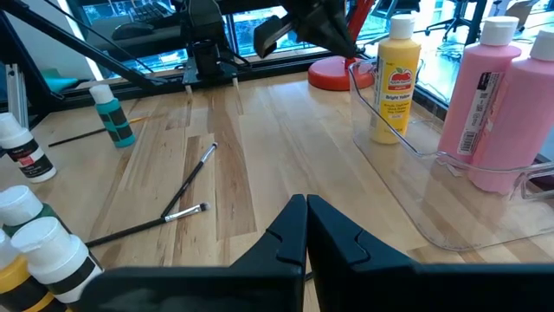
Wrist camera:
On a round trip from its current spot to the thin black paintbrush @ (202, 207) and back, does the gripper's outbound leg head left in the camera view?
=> Yes
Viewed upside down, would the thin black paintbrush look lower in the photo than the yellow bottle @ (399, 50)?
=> No
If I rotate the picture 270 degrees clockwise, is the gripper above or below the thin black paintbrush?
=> Above
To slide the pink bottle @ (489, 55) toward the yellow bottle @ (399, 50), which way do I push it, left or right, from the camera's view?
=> Left
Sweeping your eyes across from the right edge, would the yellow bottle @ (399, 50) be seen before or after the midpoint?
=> Before
